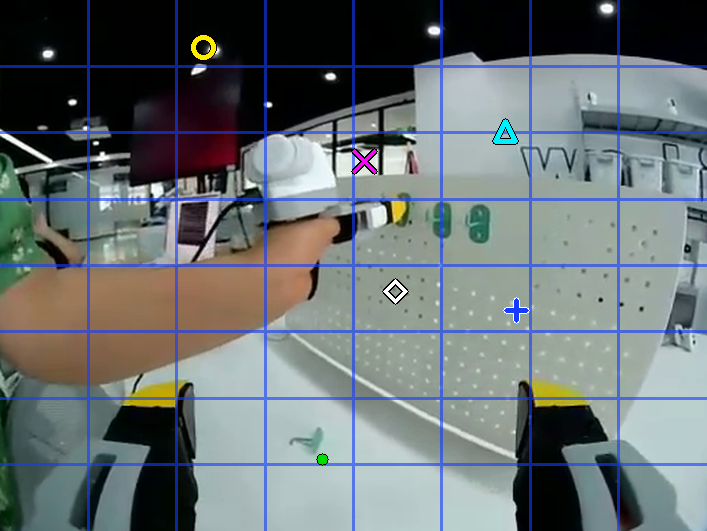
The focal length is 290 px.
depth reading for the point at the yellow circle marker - 2.25 meters.
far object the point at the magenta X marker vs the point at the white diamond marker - The point at the magenta X marker.
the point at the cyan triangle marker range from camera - 2.22 meters.
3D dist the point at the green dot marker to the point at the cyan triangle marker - 2.82 meters.
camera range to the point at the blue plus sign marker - 0.29 meters.
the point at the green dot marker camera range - 0.34 meters.
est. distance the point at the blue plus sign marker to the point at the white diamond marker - 0.18 meters.
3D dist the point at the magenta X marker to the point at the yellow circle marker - 2.88 meters.
